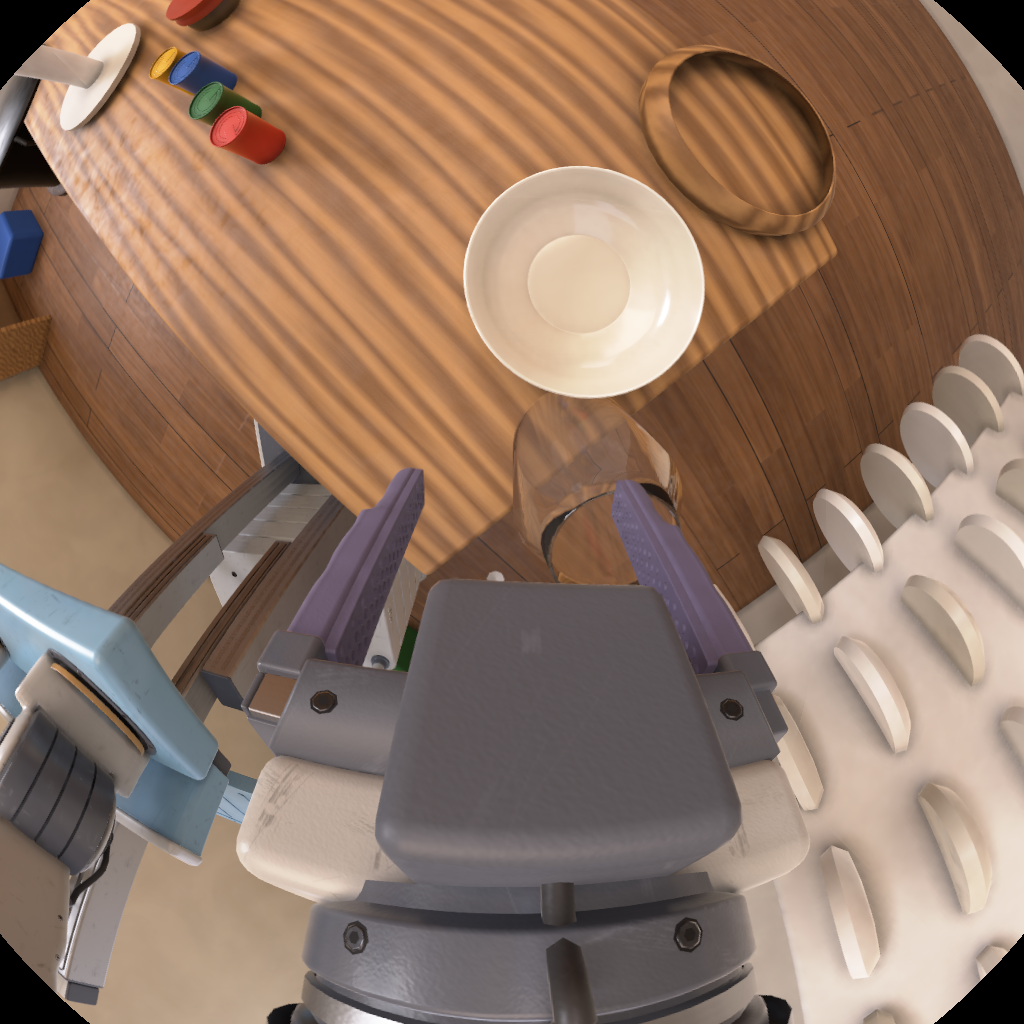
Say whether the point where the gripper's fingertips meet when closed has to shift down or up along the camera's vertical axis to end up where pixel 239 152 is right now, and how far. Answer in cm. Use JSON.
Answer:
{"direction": "up", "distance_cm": 43.1}

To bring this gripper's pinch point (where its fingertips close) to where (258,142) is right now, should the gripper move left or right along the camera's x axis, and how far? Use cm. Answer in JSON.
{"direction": "left", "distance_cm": 31.2}

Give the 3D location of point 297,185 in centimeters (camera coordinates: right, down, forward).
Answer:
(-27.8, -42.4, 34.3)

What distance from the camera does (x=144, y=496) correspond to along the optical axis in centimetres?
142.0

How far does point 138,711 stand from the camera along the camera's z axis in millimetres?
170

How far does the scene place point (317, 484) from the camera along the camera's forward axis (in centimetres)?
116.2

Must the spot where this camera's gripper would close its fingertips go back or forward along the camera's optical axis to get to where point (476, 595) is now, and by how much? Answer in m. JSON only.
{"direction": "back", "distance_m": 0.121}

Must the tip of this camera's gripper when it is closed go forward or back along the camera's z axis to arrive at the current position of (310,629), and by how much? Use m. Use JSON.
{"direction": "back", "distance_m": 0.089}

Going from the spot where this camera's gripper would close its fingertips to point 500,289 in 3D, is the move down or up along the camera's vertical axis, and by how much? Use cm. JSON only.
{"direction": "up", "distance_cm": 24.6}

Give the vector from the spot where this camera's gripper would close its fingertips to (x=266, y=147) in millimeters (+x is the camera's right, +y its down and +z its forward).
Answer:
(-313, -451, 115)

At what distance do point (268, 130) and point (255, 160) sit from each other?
0.051m

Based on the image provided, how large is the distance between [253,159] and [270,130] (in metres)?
0.048

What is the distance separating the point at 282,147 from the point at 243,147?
7.1cm

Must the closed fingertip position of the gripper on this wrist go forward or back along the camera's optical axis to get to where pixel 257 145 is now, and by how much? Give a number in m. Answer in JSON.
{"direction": "forward", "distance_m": 0.100}

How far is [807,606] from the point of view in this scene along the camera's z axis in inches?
28.52

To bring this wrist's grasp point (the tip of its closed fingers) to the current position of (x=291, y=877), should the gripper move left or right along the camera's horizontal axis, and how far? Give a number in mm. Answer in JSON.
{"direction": "left", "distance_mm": 30}

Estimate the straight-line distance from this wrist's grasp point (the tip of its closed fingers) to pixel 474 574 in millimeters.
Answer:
1460

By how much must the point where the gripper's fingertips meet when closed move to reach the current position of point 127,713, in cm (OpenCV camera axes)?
(-28.6, 15.7, 0.0)

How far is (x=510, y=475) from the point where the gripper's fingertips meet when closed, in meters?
0.379

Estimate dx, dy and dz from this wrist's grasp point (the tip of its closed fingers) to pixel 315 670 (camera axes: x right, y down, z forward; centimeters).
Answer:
(-3.7, 3.6, -11.0)
